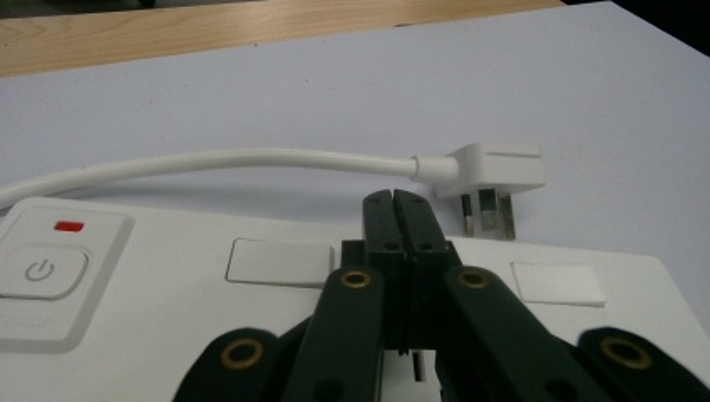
> Of the two, the red marker at (69, 226) and pixel (452, 158), which is closest to the camera? Answer in a sentence.
Of the red marker at (69, 226) and pixel (452, 158), the camera is closer to the red marker at (69, 226).
> Please report the distance between the lens and the plug at (496, 170). Report lengths in millimetres. Answer in a sentence.
In camera coordinates, the plug at (496, 170) has a depth of 135 millimeters.
> what depth is pixel (575, 190) at
Report lengths in millimetres. Answer in a sentence.
From where the picture was taken, pixel (575, 190) is about 187 millimeters away.
> I want to know how far the strip at (149, 293) is from the camera. Report lengths in millimetres. Answer in a sentence.
Looking through the camera, the strip at (149, 293) is about 93 millimeters away.
